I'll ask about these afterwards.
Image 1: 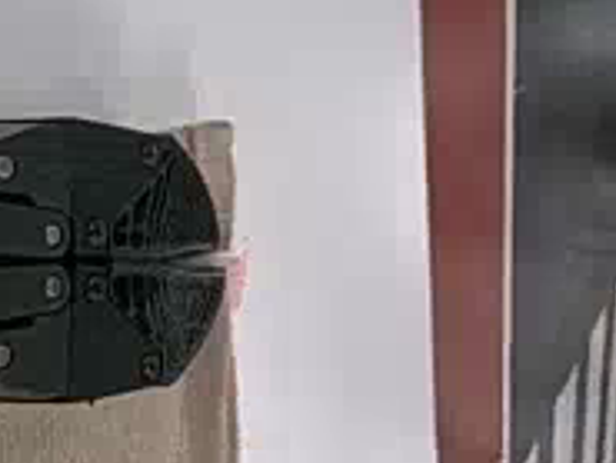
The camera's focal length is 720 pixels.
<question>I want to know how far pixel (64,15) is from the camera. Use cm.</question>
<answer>about 22.6 cm</answer>
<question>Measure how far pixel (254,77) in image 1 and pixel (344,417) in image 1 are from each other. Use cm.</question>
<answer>about 18.9 cm</answer>
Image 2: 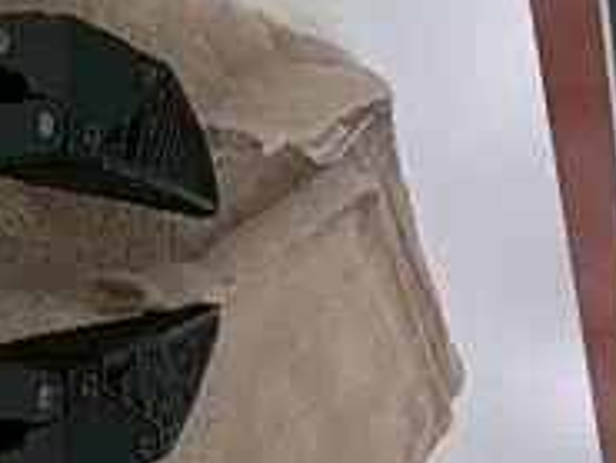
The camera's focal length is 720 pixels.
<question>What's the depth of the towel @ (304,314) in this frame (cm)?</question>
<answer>about 29.9 cm</answer>
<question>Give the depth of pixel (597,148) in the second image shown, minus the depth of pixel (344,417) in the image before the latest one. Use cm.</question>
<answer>249.2 cm</answer>
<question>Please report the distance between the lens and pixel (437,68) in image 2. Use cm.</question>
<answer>about 38.4 cm</answer>
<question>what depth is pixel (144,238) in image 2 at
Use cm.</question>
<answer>about 24.9 cm</answer>
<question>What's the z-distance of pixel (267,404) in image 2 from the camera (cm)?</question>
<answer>about 28.7 cm</answer>
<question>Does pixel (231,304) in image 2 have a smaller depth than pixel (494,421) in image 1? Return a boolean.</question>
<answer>true</answer>
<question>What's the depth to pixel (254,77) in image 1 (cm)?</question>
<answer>about 29.4 cm</answer>
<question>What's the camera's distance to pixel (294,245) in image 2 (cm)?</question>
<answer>about 28.5 cm</answer>
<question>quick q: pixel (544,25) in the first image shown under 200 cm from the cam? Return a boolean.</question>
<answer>false</answer>
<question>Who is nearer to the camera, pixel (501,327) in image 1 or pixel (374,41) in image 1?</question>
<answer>pixel (374,41) in image 1</answer>
